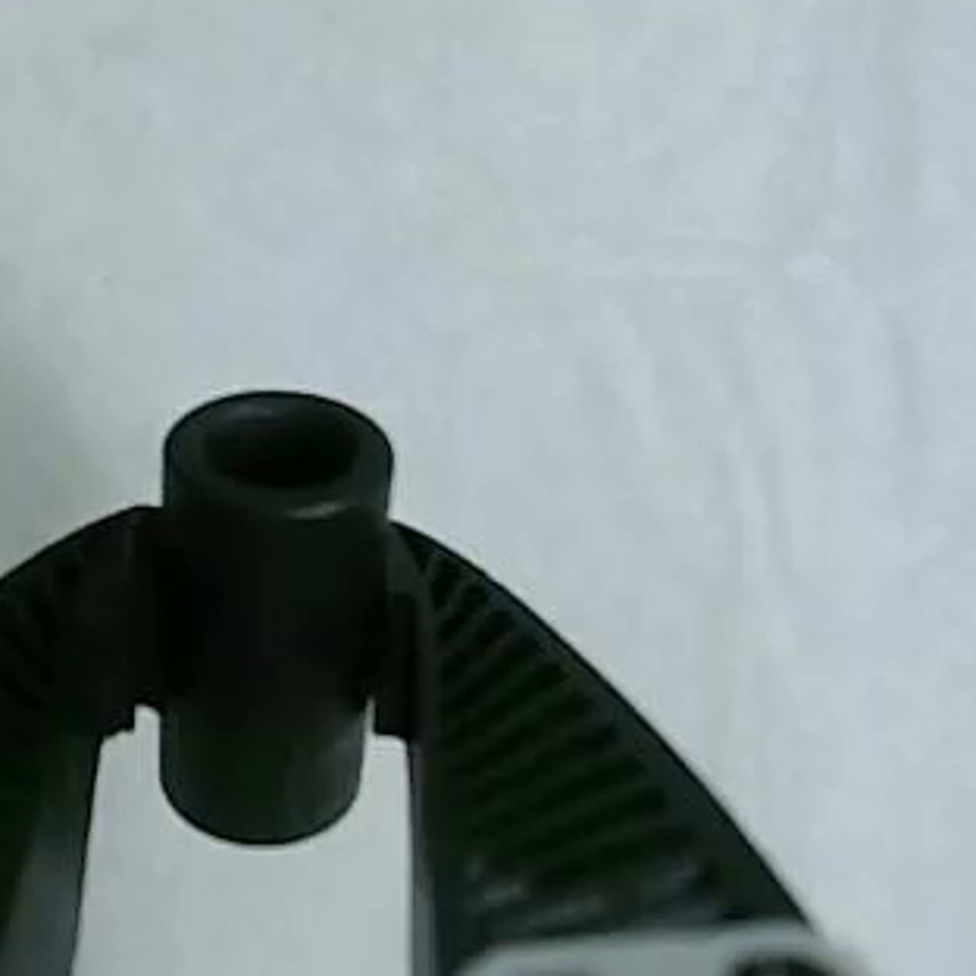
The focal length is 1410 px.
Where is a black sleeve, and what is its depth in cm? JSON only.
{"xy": [276, 608], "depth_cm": 12.0}
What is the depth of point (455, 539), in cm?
17.8
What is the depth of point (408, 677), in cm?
12.1
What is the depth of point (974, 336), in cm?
19.2
